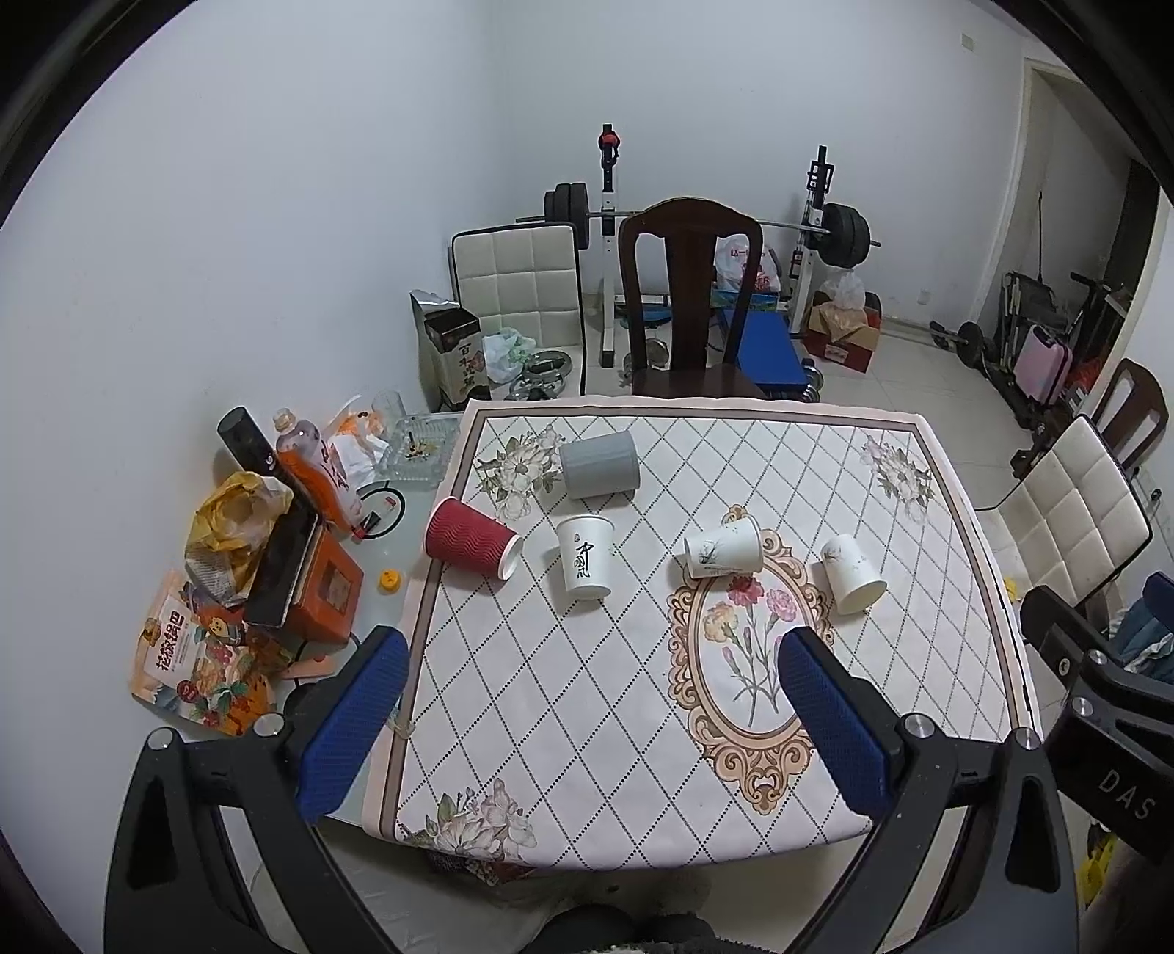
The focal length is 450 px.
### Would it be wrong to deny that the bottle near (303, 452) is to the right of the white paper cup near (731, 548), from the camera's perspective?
No

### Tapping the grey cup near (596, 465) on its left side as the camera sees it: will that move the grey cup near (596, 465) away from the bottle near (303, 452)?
Yes

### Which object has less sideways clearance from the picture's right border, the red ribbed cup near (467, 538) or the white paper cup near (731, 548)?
The white paper cup

